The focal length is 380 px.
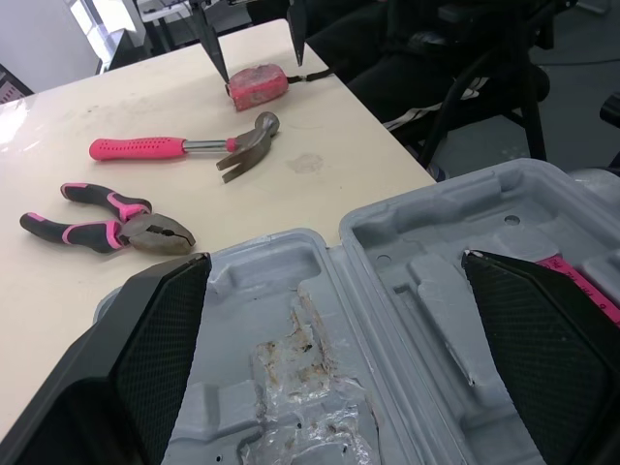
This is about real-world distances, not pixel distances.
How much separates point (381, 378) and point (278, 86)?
1.013 ft

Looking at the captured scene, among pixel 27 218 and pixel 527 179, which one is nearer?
pixel 527 179

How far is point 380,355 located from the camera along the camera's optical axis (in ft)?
0.470

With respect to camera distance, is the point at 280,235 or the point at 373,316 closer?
the point at 373,316

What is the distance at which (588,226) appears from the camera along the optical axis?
17.3 cm

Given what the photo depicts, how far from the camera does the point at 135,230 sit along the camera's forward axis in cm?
25.0

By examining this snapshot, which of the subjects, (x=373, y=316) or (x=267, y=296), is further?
(x=267, y=296)

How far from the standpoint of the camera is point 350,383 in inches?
5.57

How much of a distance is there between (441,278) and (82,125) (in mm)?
455

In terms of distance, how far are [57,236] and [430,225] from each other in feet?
0.835

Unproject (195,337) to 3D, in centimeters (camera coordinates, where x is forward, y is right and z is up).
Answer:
(9.1, -2.7, -2.5)

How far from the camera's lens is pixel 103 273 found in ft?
0.827

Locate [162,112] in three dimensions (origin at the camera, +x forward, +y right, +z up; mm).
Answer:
(421, -164, 136)

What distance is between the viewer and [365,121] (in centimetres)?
32.2

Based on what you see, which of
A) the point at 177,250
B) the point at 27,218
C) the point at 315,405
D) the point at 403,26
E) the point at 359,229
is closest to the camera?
the point at 315,405

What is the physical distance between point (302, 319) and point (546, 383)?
0.117m

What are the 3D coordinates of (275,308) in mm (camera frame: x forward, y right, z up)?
(190, -17, -37)

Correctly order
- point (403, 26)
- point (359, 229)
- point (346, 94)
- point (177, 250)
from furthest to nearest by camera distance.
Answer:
point (403, 26)
point (346, 94)
point (177, 250)
point (359, 229)

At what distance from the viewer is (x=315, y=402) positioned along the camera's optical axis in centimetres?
15.0

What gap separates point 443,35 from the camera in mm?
771

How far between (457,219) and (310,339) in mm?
103

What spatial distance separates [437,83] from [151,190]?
0.700 meters

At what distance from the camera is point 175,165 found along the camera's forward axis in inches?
12.99
